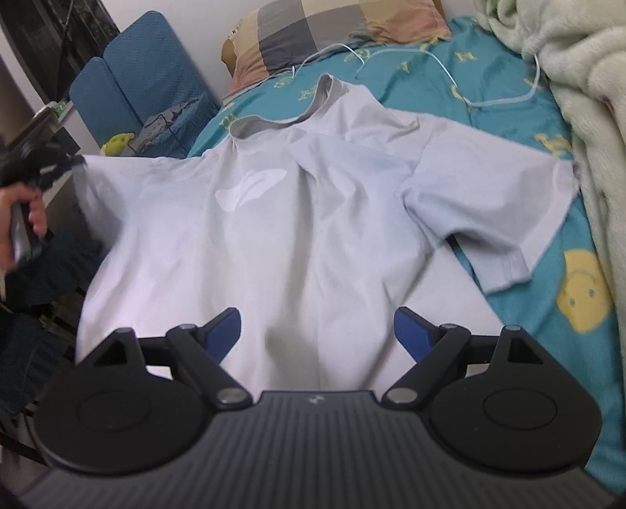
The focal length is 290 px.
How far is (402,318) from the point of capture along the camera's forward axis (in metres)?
0.118

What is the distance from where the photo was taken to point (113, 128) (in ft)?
3.633

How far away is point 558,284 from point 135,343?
0.251 metres

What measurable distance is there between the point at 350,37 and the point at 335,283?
0.791 m

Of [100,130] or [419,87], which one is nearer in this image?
[419,87]

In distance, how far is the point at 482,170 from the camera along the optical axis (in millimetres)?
243

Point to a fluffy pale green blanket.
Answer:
(578, 98)

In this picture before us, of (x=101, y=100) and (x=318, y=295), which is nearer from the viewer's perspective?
(x=318, y=295)

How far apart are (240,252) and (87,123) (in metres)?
1.562

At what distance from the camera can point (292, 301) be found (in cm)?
20.0

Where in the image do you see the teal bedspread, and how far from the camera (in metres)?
[508,117], 0.300 metres

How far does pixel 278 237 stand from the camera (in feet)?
0.813

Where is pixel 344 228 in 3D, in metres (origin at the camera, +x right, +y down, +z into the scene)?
(0.021, -0.011, 0.227)

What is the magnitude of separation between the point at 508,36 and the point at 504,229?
505mm

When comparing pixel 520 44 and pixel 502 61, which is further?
pixel 502 61

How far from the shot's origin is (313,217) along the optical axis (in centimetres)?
25.1

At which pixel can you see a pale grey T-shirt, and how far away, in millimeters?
(297, 219), 254 millimeters

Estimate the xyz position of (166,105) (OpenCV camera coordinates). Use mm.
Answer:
(-705, -639, 1121)

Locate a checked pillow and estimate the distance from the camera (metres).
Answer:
(333, 27), 0.699 metres

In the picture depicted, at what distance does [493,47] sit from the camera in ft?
1.448

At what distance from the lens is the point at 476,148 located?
10.76 inches
